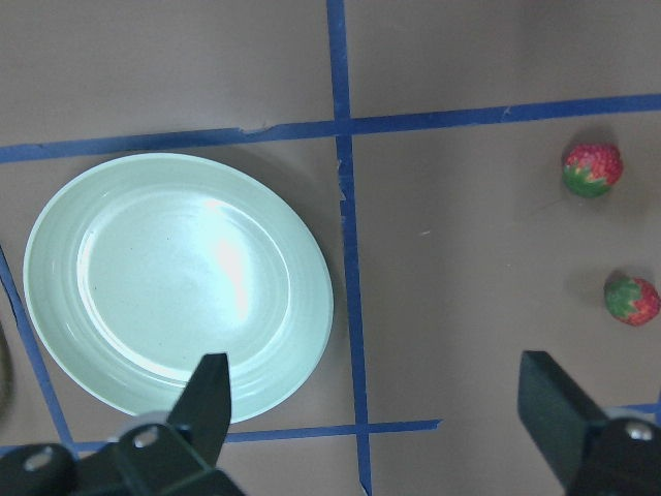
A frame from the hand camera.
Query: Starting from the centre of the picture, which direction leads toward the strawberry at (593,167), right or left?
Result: right
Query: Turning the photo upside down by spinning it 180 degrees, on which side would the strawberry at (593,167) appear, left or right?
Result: left
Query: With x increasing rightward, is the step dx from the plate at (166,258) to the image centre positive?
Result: yes
